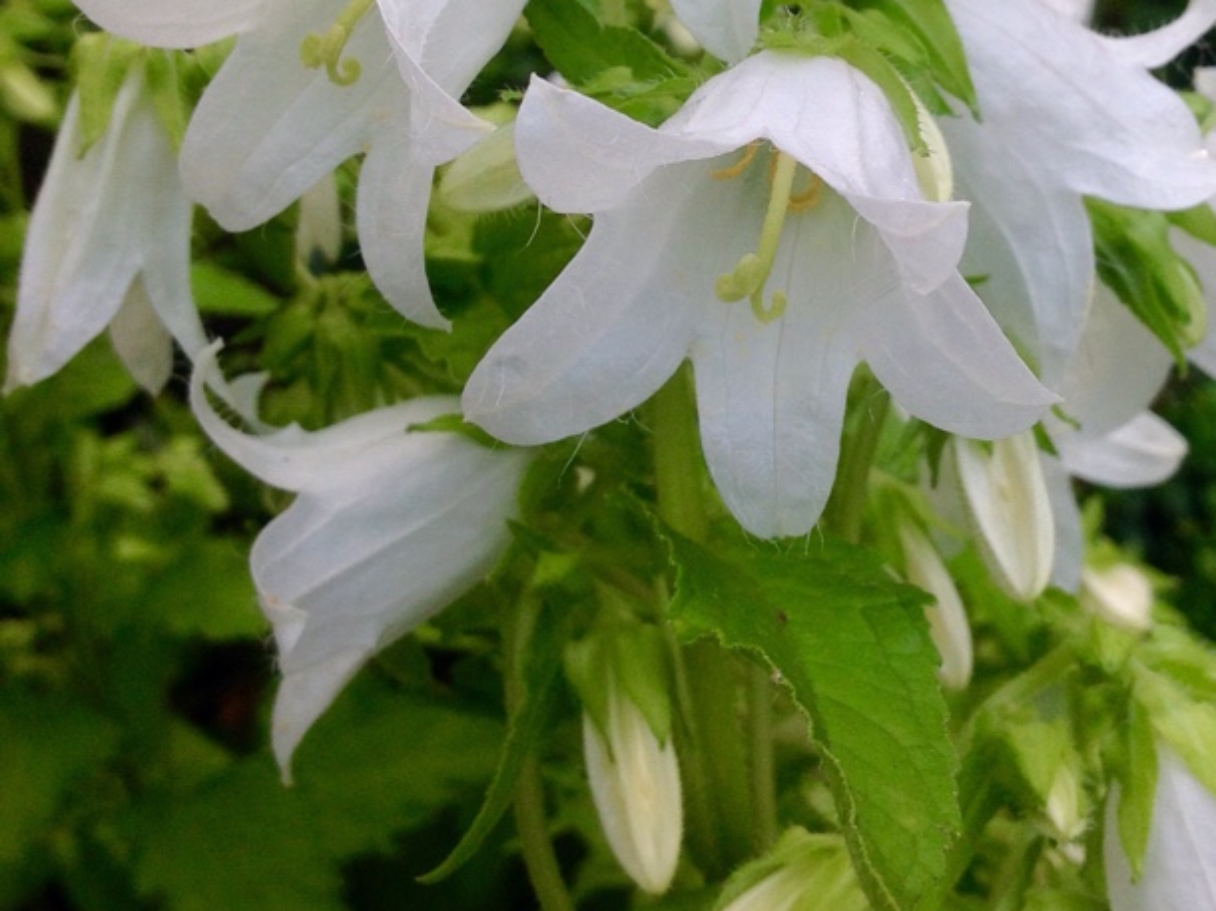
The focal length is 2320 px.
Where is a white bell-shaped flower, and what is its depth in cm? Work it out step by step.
Location: (748, 284)
Endpoints: (529, 184), (1051, 395)
Apparent size = √((1051 - 529)² + (395 - 184)²) = 563 px
Actual size ≈ 4.9 cm
Distance from the camera = focal length × actual size / apparent size = 2320 × 4.9 / 563 = 20.2 cm
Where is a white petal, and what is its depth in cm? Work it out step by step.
Location: (788, 373)
Endpoints: (748, 529), (836, 198)
Apparent size = √((836 - 748)² + (529 - 198)²) = 342 px
Actual size ≈ 3.0 cm
Distance from the camera = focal length × actual size / apparent size = 2320 × 3.0 / 342 = 20.4 cm
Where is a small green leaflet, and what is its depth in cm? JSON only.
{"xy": [848, 704], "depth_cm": 19.9}
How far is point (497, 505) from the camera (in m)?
0.22
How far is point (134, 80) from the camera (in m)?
0.23
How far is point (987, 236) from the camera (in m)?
0.22
